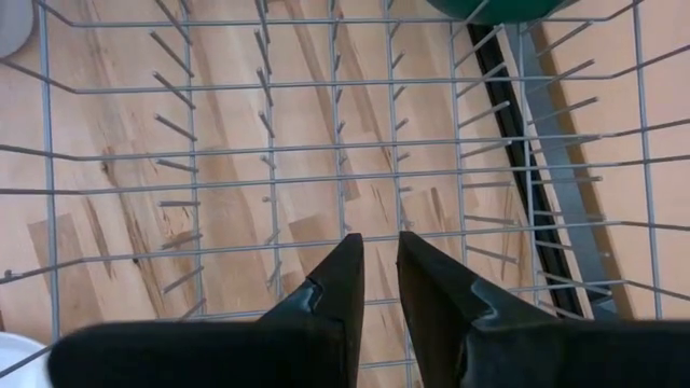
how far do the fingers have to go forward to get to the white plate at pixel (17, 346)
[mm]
Around 185mm to go.

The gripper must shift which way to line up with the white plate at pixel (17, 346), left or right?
Left, judging by the image.

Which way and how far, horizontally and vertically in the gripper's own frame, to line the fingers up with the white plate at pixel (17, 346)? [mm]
Move the gripper 345mm left and 216mm down.

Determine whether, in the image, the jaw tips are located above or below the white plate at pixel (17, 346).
The jaw tips appear above the white plate at pixel (17, 346) in the image.

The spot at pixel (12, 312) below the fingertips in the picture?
Yes.

